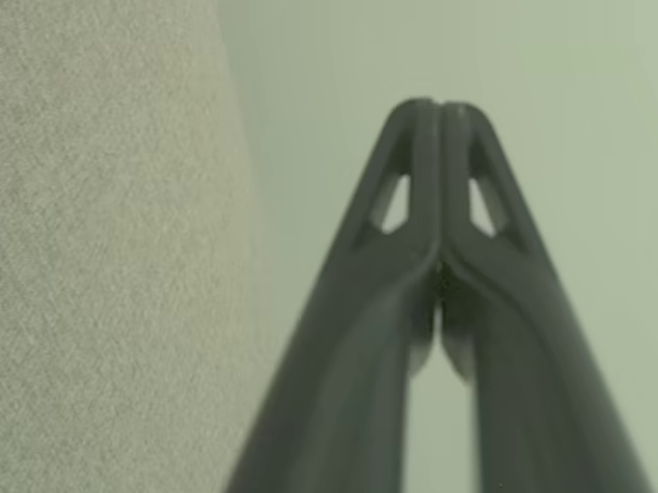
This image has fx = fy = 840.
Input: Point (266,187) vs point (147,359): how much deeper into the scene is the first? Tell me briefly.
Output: Point (266,187) is 674 millimeters farther back.
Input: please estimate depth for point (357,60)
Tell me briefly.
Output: 913 millimeters.
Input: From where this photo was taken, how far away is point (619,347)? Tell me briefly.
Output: Somewhere near 1180 millimeters.
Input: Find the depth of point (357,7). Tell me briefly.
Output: It's roughly 866 millimeters from the lens.
